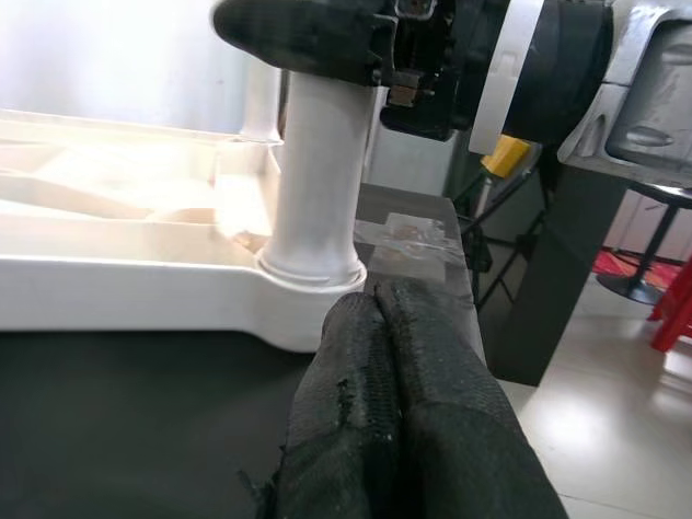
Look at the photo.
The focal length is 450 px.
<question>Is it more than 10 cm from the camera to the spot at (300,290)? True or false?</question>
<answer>true</answer>
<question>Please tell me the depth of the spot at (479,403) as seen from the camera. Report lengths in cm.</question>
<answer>6.0 cm</answer>
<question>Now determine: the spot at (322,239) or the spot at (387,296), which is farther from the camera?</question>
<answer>the spot at (322,239)</answer>
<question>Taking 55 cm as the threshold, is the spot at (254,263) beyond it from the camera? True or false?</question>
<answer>false</answer>
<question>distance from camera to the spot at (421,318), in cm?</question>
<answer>7.6 cm</answer>
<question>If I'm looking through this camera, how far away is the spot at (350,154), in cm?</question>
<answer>19.9 cm</answer>
